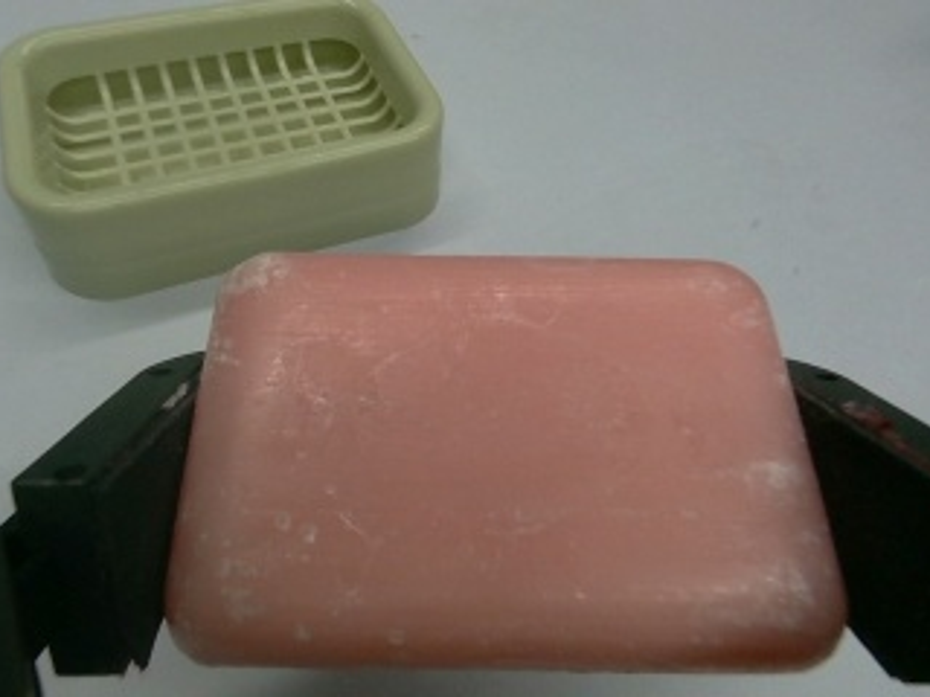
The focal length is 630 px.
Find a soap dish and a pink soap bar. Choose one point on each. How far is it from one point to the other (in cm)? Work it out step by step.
Soap dish: at (219, 132), depth ~ 19.7 cm
Pink soap bar: at (501, 480), depth ~ 7.1 cm
Gap across the image ~ 11.0 cm
Depth gap = 19.7 - 7.1 = 12.6 cm
Distance = sqrt(gap across the image**2 + depth gap**2) = sqrt(11.0**2 + 12.6**2) = 16.7 cm
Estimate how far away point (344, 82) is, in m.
0.222
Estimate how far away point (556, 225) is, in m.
0.211
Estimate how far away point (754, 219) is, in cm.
22.0
